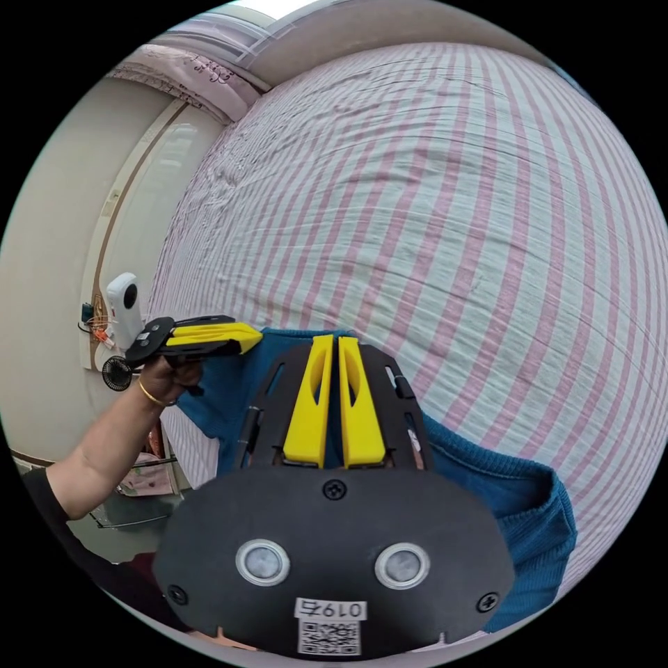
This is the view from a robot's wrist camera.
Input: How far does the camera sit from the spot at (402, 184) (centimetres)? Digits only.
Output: 15.6
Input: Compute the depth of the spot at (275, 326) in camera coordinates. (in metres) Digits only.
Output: 0.254
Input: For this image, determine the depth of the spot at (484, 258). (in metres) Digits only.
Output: 0.119
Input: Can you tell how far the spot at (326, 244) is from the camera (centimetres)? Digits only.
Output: 20.7
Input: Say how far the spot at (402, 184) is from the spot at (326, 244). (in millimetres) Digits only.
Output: 107
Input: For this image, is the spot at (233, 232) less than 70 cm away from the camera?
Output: Yes
